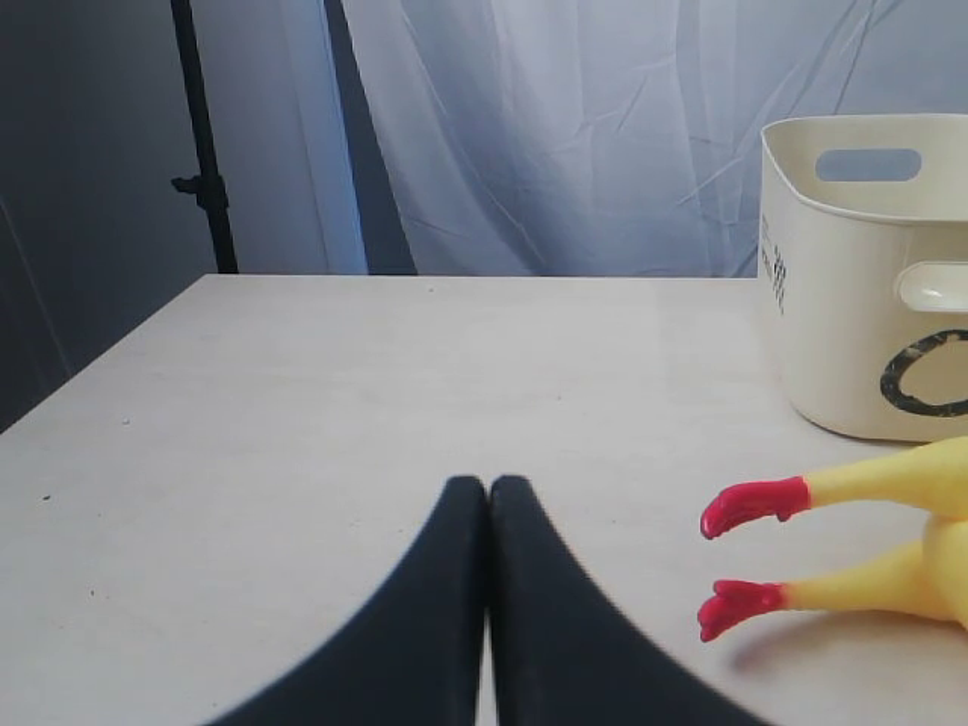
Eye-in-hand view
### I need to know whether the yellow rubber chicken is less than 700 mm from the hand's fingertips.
yes

